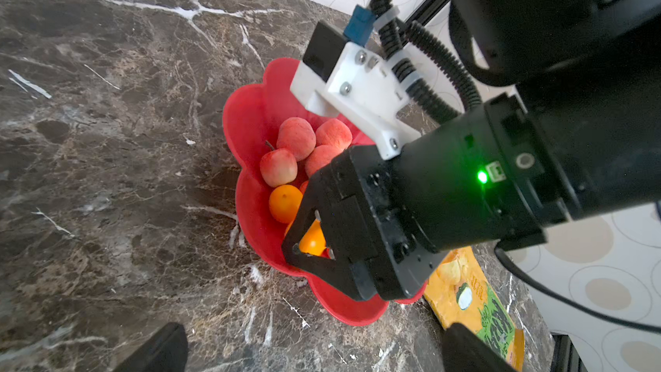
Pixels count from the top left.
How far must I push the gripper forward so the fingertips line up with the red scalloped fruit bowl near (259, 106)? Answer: 184 mm
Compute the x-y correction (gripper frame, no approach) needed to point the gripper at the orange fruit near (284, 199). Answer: 25 mm left / 24 mm down
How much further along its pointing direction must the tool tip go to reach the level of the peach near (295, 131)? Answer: 189 mm
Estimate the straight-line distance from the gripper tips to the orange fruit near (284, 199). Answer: 143 mm
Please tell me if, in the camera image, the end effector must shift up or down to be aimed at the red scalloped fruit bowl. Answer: up
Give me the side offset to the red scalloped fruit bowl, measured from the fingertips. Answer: 50 mm left
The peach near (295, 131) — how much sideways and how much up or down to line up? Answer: 18 mm left / 19 mm up
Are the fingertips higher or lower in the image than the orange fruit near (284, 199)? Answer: lower
